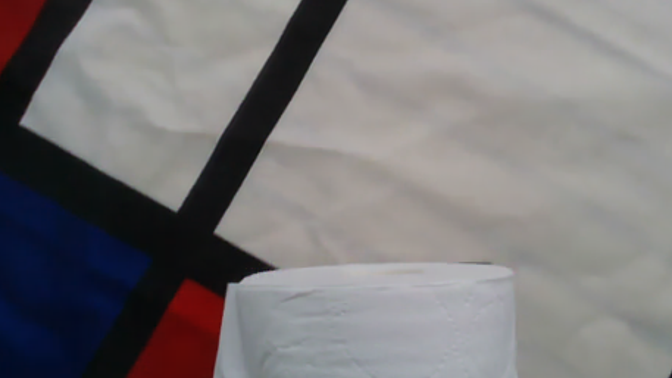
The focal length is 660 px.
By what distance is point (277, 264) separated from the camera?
0.35 meters

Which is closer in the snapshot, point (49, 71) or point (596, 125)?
point (596, 125)

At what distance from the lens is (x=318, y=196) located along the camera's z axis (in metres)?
0.35

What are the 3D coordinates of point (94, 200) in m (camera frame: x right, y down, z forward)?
(-0.125, 0.006, 0.358)

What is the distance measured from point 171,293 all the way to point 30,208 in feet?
0.28

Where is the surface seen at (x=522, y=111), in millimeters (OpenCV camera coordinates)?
(99, -41, 347)

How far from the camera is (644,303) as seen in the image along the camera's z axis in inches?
13.17

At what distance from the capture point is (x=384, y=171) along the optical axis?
0.35 m

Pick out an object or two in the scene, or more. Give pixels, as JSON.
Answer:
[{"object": "toilet paper", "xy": [365, 336]}]

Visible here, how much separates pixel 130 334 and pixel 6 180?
0.337ft

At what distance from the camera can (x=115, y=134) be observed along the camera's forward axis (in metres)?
0.36

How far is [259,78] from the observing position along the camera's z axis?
1.174 ft

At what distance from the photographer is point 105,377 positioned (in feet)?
1.15

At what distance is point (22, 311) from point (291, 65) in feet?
0.61

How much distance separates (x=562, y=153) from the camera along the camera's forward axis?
1.127 feet

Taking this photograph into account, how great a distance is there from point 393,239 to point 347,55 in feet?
0.33

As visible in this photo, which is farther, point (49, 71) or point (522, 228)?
point (49, 71)
